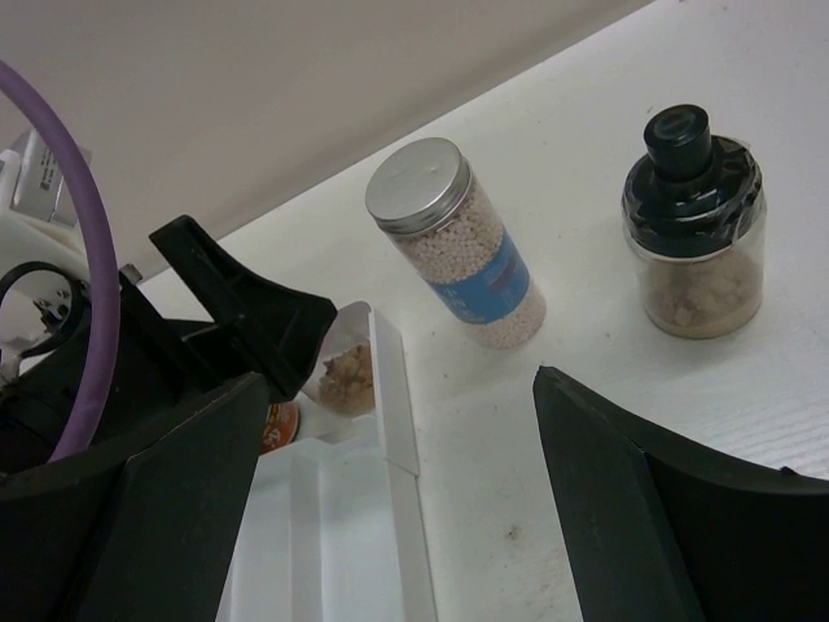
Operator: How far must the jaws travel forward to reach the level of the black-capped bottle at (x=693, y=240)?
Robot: 9.2 centimeters
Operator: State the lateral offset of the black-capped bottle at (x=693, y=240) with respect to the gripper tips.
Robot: 13.1 centimeters right
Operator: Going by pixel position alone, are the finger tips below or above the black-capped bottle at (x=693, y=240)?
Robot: below
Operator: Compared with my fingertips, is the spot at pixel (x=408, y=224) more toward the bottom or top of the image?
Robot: top
